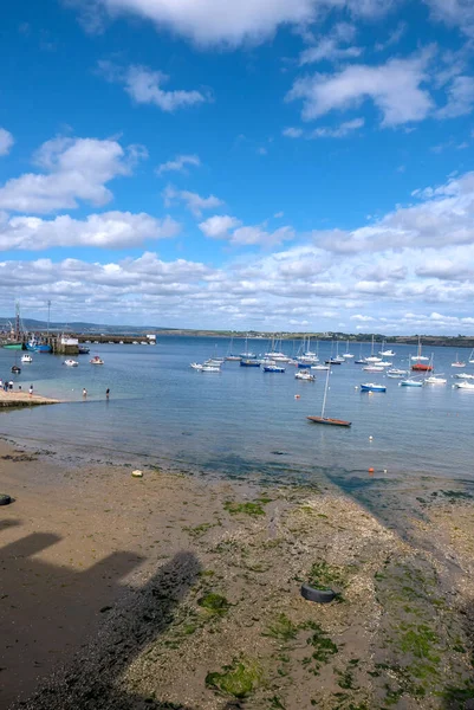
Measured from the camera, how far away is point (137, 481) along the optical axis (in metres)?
25.2

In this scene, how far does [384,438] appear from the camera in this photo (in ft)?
137

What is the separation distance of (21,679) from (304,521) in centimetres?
1268

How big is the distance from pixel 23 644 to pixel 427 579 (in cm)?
1216

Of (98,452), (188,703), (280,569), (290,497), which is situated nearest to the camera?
(188,703)

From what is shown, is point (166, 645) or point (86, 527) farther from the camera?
point (86, 527)

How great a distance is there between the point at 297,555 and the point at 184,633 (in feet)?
19.5

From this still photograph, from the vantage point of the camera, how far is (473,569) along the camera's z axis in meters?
16.8

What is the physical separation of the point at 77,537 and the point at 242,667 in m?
8.64

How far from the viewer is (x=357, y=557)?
17.1 meters

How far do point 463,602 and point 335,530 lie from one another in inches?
228

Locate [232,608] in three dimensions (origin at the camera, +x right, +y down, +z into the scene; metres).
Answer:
(-0.13, 6.98, 13.41)

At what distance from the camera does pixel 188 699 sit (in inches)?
391

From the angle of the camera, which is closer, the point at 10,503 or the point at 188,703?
the point at 188,703

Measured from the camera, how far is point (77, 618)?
12422mm

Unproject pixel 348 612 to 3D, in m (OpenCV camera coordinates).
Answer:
(3.10, 7.17, 13.59)

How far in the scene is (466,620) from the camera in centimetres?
1360

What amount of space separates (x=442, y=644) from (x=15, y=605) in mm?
11119

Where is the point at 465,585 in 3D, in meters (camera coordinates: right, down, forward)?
(7.34, 7.40, 15.68)

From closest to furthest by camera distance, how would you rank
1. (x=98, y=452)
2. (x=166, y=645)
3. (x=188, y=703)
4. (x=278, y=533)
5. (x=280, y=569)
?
(x=188, y=703), (x=166, y=645), (x=280, y=569), (x=278, y=533), (x=98, y=452)

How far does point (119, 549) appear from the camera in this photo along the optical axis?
16.7 metres

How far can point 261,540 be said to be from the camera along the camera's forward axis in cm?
1820

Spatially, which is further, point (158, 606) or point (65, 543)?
point (65, 543)
